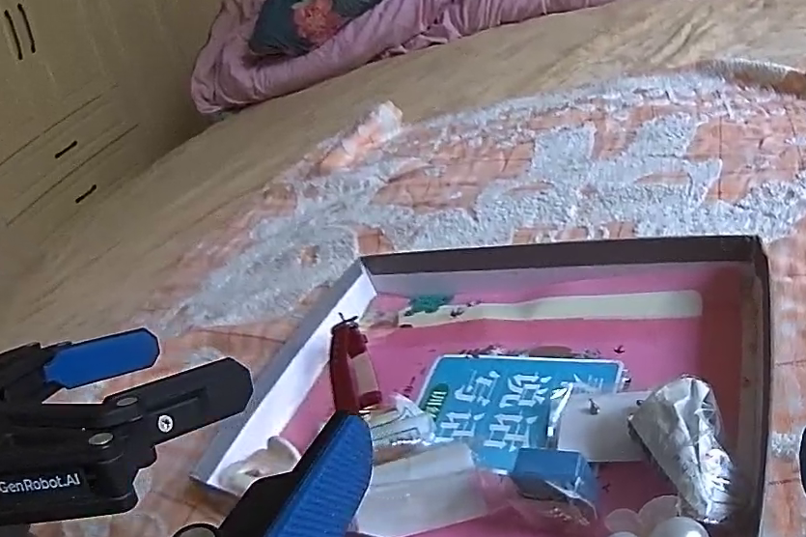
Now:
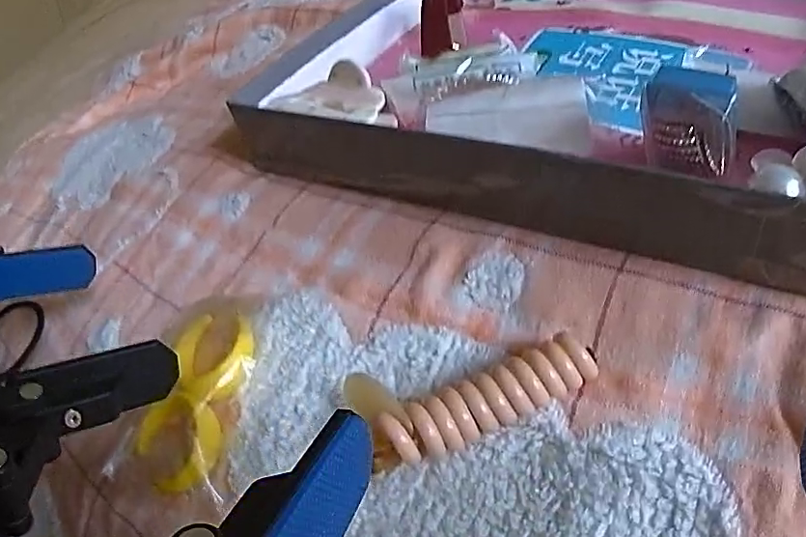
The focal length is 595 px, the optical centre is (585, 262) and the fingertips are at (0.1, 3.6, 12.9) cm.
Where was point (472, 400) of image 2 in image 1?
out of view
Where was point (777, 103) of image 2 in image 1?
[633, 440]
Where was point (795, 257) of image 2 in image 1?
out of view
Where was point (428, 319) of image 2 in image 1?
out of view
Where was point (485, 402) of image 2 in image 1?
out of view
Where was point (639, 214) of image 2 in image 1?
out of view
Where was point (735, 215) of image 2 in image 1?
out of view
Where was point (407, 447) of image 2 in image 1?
out of view
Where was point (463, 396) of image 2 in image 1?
out of view
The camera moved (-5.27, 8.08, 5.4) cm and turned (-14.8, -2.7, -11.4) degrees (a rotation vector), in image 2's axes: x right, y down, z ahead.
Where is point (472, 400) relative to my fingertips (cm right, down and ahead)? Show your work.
In image 1: out of view, so can't triangulate
Depth by eye ~ 16.2 cm
Right of the camera ~ -3.2 cm
Down from the camera ~ 3.9 cm
From the fingertips = (right, down, depth) - fingertips = (-3.2, 3.9, 16.2) - (0.1, 3.6, 12.9) = (-3.3, 0.3, 3.3) cm
Is that point where the fingertips would close? no
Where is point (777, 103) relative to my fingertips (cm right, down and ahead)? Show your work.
In image 1: (633, 440)
Lens distortion: too large to triangulate
Depth by eye ~ 23.3 cm
Right of the camera ~ 8.0 cm
Down from the camera ~ -6.6 cm
From the fingertips = (right, down, depth) - fingertips = (8.0, -6.6, 23.3) - (0.1, 3.6, 12.9) = (7.9, -10.2, 10.4) cm
Is that point where the fingertips would close? no
